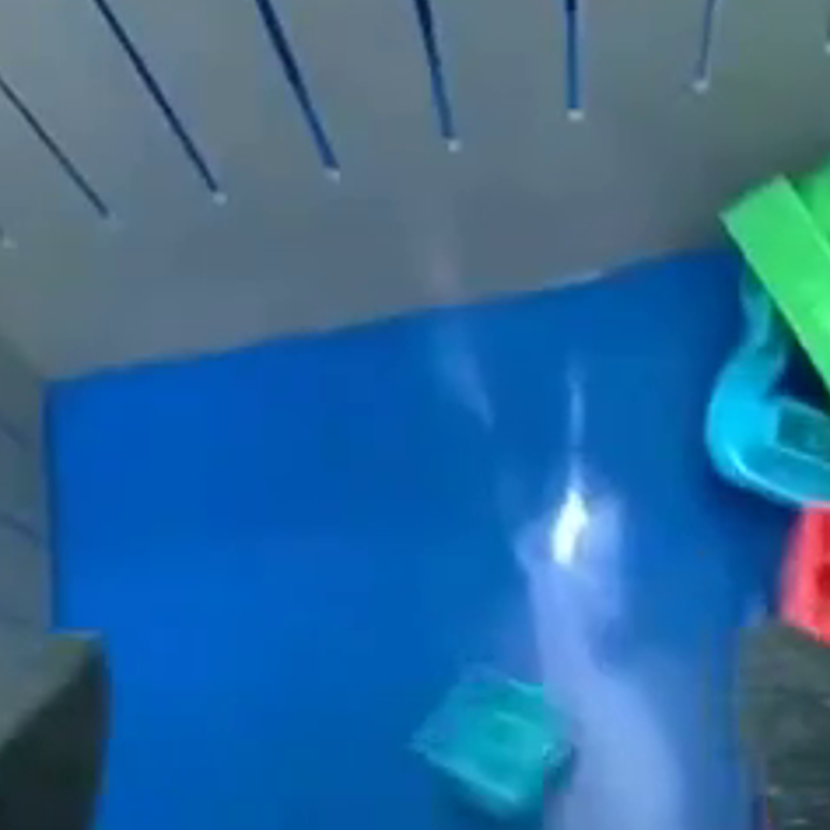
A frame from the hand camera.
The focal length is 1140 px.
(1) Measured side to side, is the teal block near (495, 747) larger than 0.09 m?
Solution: No.
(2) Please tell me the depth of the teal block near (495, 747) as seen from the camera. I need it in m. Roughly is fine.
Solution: Approx. 0.32 m.
